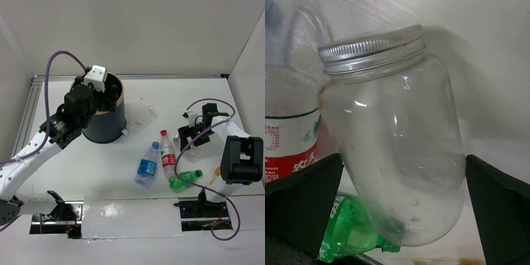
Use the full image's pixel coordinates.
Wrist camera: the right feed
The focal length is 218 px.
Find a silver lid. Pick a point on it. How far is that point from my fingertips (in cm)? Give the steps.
Where the fingertips would meet: pixel (402, 158), depth ≈ 14.9 cm
Silver lid: pixel (374, 49), depth ≈ 10.3 cm
Ahead = object depth − fingertip depth = 10.3 − 14.9 = -4.6 cm
Right of the fingertips ≈ -1.2 cm
Down from the fingertips ≈ -5.7 cm
Distance = √(ahead² + right² + down²) = √((-4.6)² + (-1.2)² + (-5.7)²) = 7.4 cm
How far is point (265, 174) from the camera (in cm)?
15.7
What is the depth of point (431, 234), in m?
0.147
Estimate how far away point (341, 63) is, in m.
0.106
